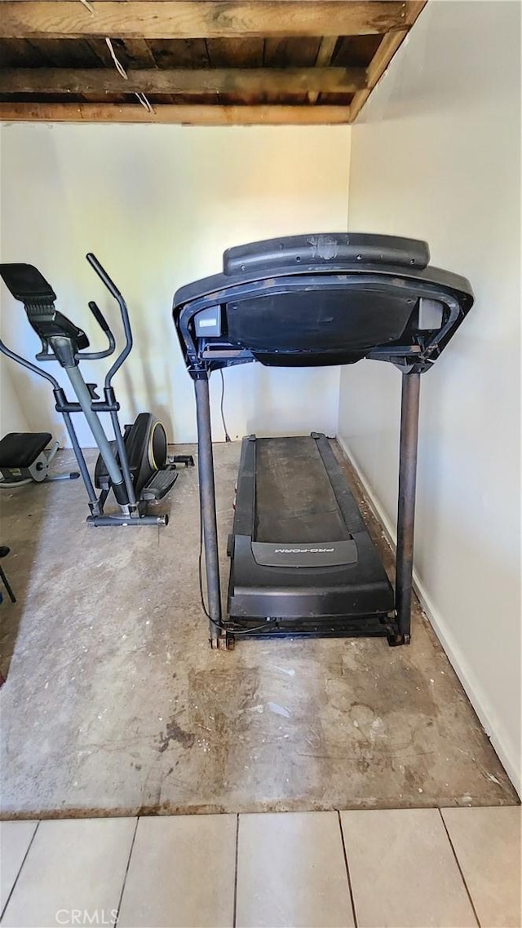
Q1. Which would the camera see as farther away: the treadmill deck at x=303, y=545 or the treadmill support frame at x=406, y=501?
A1. The treadmill deck.

Q2. What's the as-the-crow-flies distance from the treadmill support frame at x=406, y=501 to the treadmill deck at x=303, y=545?
A2. 0.51 metres.

